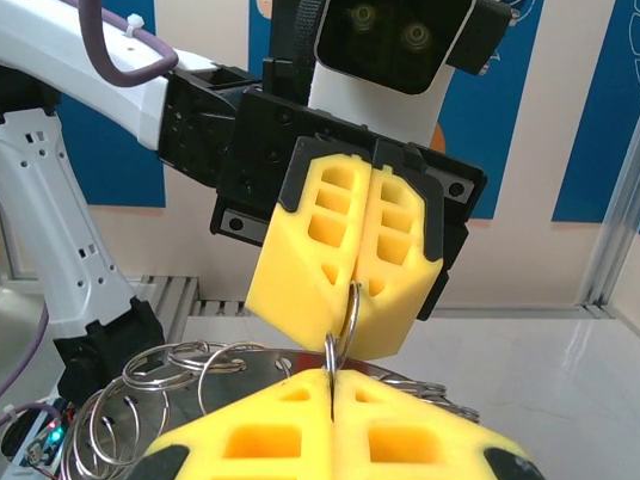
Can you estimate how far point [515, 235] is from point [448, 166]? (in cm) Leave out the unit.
69.5
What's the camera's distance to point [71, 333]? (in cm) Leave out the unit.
41.5
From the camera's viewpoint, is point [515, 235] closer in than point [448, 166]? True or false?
False
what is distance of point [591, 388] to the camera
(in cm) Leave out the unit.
62.0
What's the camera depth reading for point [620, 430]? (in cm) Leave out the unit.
55.7
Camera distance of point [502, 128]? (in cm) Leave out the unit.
72.0
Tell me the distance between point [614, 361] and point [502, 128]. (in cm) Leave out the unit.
38.3
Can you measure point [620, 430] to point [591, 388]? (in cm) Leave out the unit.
7.0
